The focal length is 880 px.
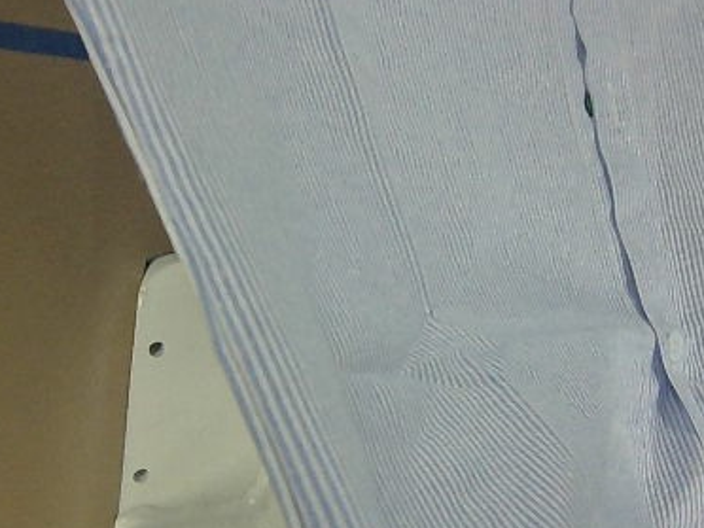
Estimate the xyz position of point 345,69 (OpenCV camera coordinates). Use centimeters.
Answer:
(-0.2, -5.6, 25.2)

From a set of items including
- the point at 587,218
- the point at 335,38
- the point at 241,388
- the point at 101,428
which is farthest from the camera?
the point at 101,428

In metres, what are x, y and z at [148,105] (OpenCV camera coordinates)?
(-0.043, -0.033, 0.185)

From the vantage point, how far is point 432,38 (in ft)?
0.87

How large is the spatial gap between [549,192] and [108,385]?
21.7cm

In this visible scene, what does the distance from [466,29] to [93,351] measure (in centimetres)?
21.4

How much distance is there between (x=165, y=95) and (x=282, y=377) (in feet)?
0.22

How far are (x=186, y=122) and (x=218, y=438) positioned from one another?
257 millimetres

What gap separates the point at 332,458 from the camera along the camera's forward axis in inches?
6.38

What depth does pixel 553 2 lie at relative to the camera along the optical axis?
281 mm

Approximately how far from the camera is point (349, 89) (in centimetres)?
25.1

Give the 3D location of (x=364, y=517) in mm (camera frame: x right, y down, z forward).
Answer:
(2, 45, 158)

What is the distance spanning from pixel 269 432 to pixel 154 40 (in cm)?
9.3

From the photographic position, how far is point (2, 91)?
33.4cm

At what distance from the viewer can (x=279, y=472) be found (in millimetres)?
161

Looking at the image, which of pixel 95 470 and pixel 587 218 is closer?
pixel 587 218

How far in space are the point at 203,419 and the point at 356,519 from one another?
266 mm

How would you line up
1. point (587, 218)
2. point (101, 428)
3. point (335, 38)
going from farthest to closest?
point (101, 428), point (587, 218), point (335, 38)

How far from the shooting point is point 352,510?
6.20 inches

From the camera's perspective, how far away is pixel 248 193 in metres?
0.20

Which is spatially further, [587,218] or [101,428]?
[101,428]

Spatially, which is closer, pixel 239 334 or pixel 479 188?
pixel 239 334

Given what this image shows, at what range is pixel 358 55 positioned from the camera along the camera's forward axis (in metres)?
0.26
